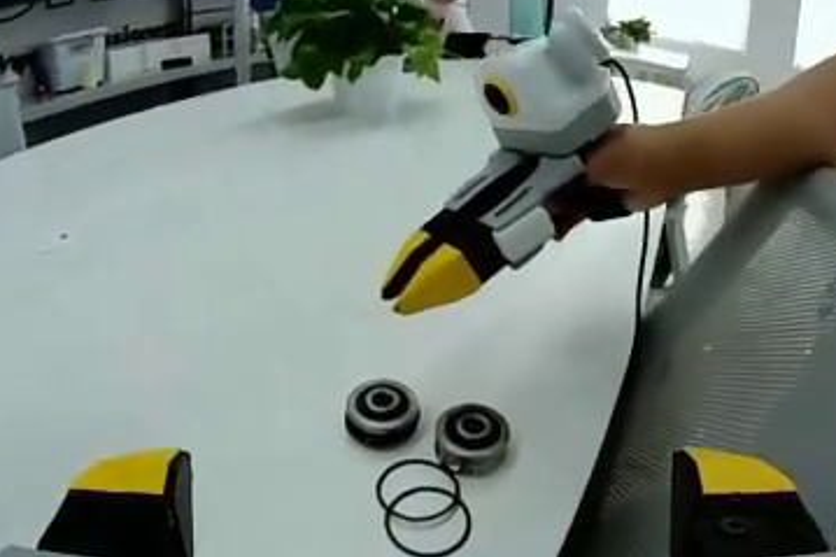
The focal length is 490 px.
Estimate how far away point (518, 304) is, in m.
0.406
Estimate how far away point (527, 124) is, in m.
0.282
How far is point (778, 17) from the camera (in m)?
4.343
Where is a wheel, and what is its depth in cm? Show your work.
Location: (385, 411)
Opposite edges: (345, 414), (420, 414)
Size in pixels = 420 - 345 = 75 px
Physical size ≈ 4.3 cm
Depth = focal length · physical size / size in pixels = 490 · 4.3 / 75 = 28.1 cm
